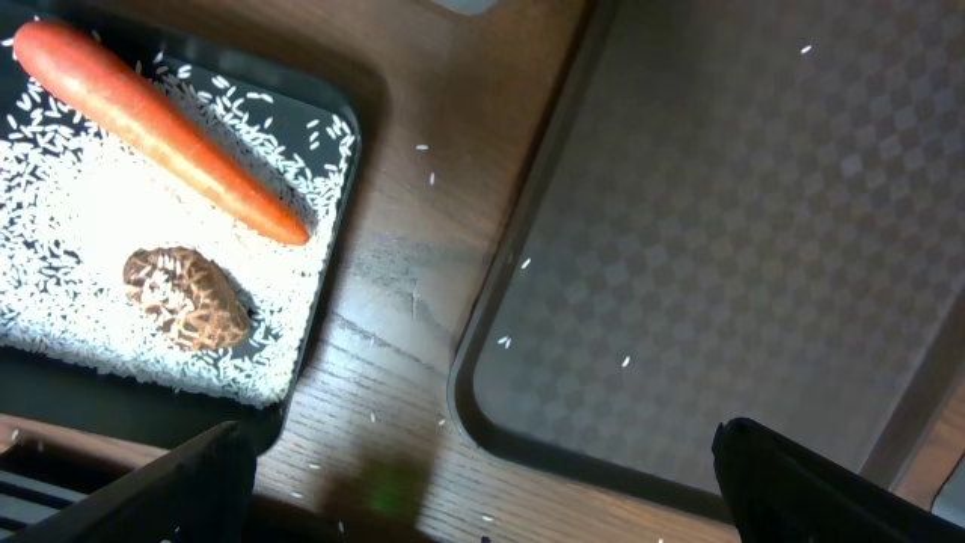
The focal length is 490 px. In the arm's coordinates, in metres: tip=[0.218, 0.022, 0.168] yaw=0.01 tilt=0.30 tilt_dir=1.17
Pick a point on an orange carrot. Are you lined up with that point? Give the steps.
Orange carrot: at (79, 70)
Going straight down, the gripper lands at: (444, 274)
Offset right in the image ≈ -0.156 m
Offset up in the image ≈ 0.096 m
Image right, in the arm's axes = (cos(yaw), sin(yaw)) = (cos(0.01), sin(0.01)) = (1.000, 0.010)
Image up, in the arm's axes = (-sin(yaw), cos(yaw)) = (-0.010, 1.000)
Move = offset right * image right + offset up * image up = -0.156 * (1.000, 0.010) + 0.096 * (-0.010, 1.000) = (-0.157, 0.094) m
Goal = tip + move = (0.218, 0.022) + (-0.157, 0.094) = (0.061, 0.116) m
Distance to move = sqrt((-0.157)^2 + 0.094^2) = 0.183 m
Lined up (within 0.02 m)? 0.183 >= 0.02, so no
